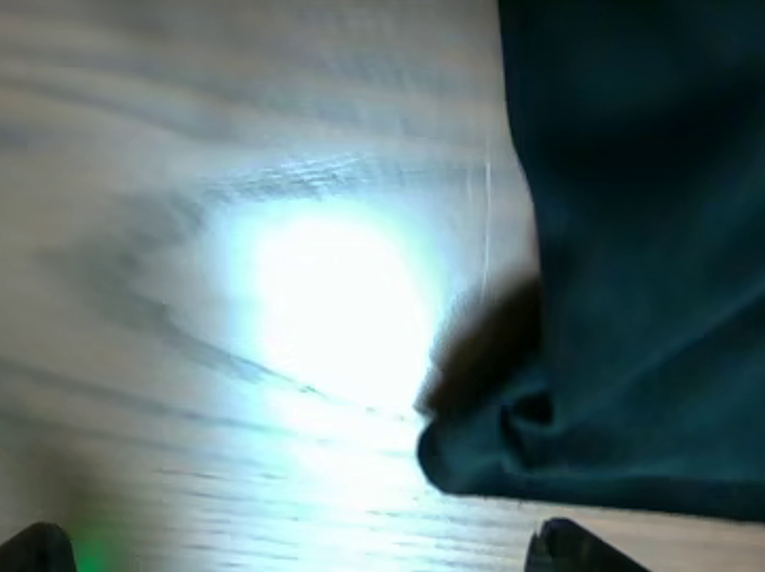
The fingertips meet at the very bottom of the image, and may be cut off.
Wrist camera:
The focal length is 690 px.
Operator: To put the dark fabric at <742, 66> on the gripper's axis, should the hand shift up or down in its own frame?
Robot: up
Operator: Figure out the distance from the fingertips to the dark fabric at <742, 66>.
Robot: approx 0.129 metres
